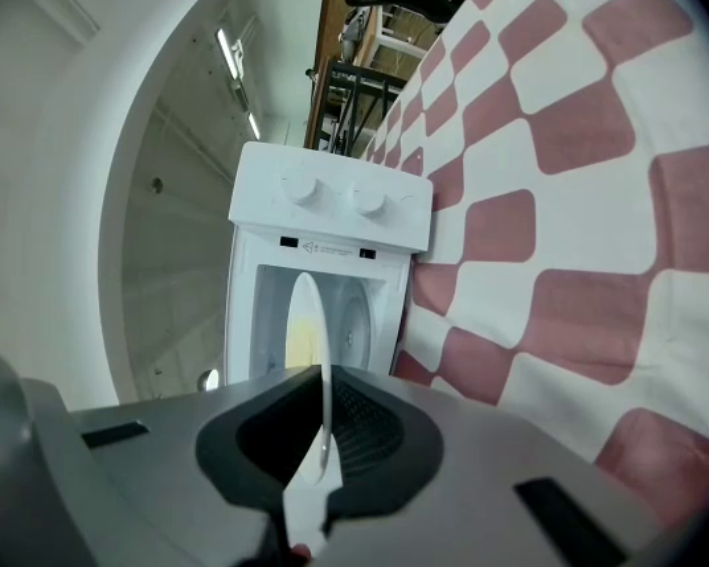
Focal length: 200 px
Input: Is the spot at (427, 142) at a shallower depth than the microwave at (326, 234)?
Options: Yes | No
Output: No
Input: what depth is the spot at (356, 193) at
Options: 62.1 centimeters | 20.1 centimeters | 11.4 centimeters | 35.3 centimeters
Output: 20.1 centimeters
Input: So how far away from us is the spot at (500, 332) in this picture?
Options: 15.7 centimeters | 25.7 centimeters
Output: 15.7 centimeters
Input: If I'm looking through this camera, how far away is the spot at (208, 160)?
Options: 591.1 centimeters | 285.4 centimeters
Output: 285.4 centimeters
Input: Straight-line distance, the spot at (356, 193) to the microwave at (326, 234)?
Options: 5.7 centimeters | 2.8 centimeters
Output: 5.7 centimeters
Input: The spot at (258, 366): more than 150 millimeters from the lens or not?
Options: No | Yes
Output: Yes
